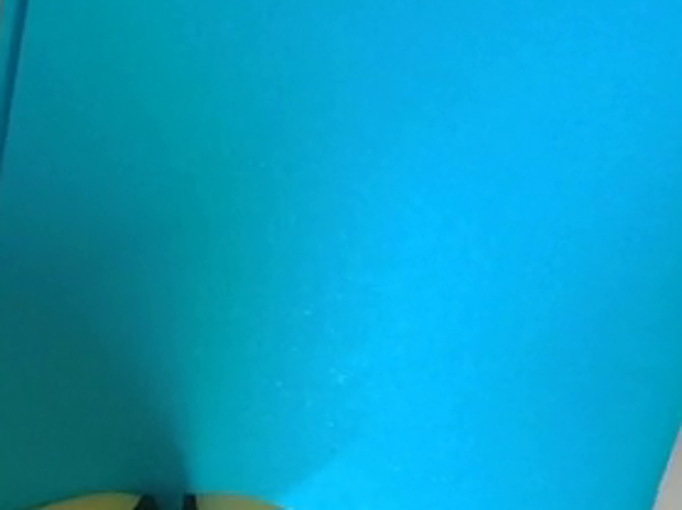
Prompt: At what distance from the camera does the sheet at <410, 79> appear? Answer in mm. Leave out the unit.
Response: 91

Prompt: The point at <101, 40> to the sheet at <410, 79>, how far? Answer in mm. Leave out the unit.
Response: 31

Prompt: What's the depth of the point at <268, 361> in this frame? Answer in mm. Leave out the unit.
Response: 93

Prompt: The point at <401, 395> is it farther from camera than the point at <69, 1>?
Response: yes

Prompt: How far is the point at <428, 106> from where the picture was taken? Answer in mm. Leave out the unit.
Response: 94

